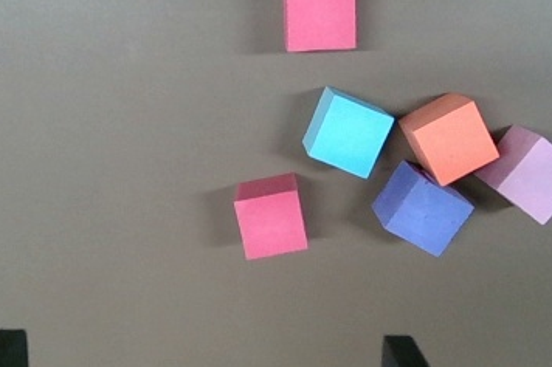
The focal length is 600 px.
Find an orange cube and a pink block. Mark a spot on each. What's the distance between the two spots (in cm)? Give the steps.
Orange cube: pixel (447, 132), depth ~ 54.2 cm
Pink block: pixel (267, 203), depth ~ 55.8 cm
Gap in the image plane ~ 17.5 cm
Depth gap = 55.8 - 54.2 = 1.6 cm
Total distance = sqrt(gap in the image plane**2 + depth gap**2) = sqrt(17.5**2 + 1.6**2) = 17.6 cm
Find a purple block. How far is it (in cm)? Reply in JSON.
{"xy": [534, 172], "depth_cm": 54.7}
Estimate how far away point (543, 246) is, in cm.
62.8
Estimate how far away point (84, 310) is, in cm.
64.8
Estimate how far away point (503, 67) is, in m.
0.590
